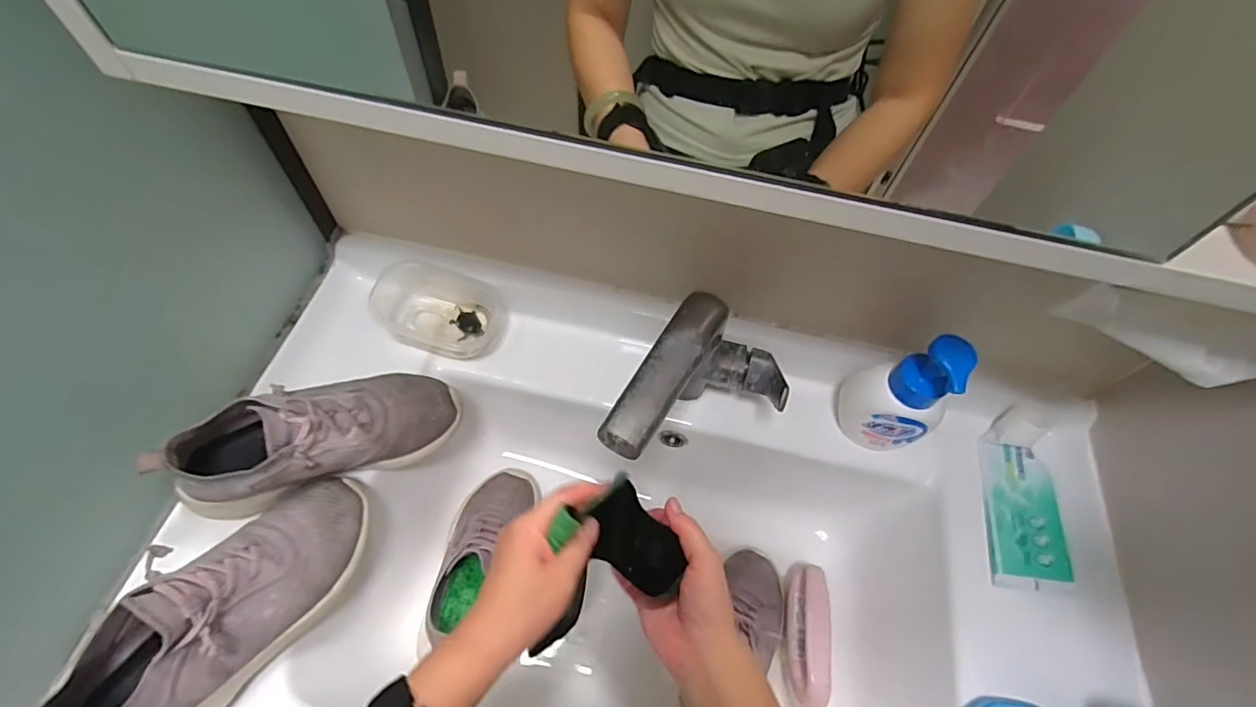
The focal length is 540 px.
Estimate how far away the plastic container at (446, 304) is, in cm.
57.1
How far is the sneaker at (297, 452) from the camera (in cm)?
47.3
